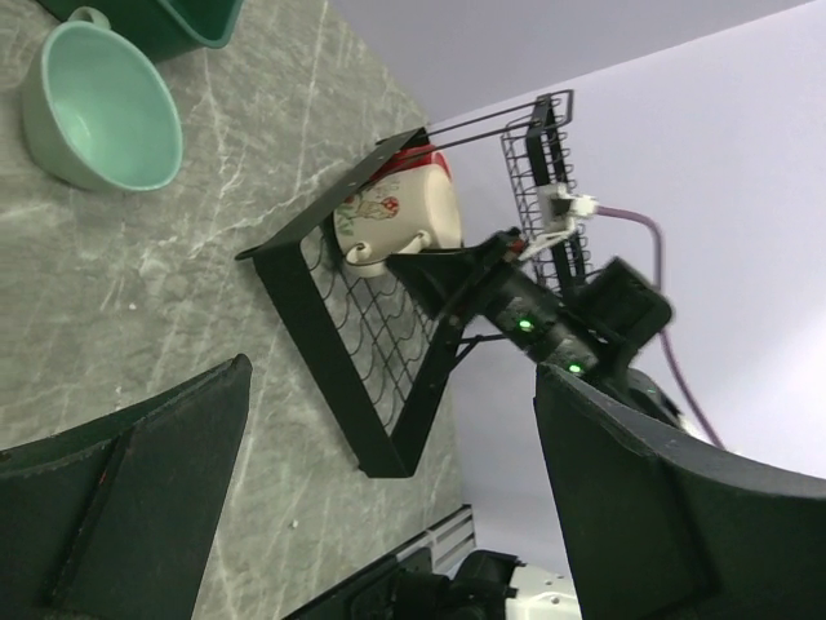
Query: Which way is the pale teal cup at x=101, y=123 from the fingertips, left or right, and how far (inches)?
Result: 7.9 in to the left.
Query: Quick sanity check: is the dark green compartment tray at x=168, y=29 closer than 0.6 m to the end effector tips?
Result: Yes.
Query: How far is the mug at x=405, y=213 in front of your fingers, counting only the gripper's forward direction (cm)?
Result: The mug at x=405, y=213 is 32.2 cm ahead.
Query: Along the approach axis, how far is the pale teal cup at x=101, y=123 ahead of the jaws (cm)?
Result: 22.1 cm along the approach axis.
